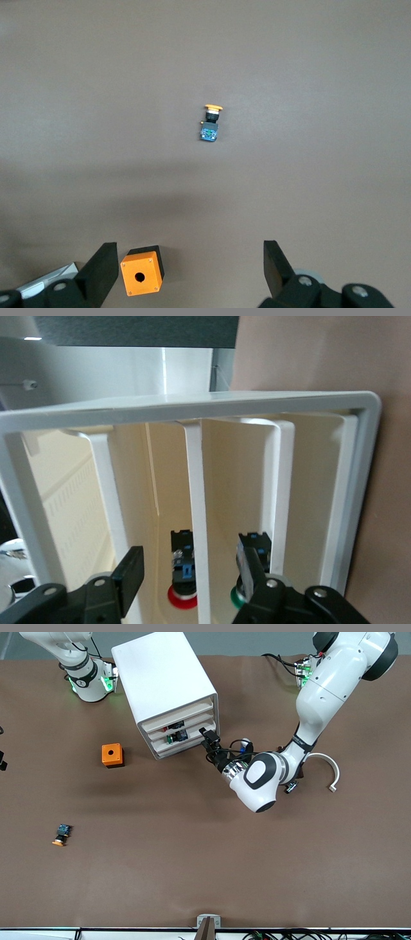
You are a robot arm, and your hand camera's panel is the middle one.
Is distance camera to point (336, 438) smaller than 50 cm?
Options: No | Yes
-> Yes
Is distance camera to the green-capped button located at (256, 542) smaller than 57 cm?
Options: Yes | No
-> Yes
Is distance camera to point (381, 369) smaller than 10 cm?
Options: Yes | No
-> No
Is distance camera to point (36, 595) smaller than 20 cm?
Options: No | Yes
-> Yes
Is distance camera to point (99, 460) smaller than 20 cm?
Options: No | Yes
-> Yes
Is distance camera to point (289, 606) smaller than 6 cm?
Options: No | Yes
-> No
